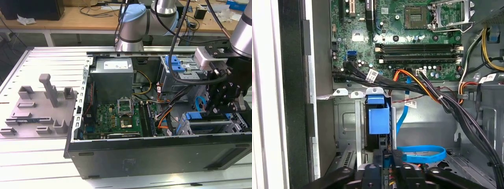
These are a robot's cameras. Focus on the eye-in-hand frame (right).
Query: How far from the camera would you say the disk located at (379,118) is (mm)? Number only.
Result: 159
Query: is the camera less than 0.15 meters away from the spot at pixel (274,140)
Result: Nope
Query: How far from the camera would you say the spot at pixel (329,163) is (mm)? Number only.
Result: 252
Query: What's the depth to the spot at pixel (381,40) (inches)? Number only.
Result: 11.6
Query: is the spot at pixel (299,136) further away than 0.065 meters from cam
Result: Yep
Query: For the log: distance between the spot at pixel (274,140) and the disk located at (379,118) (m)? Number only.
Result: 0.274
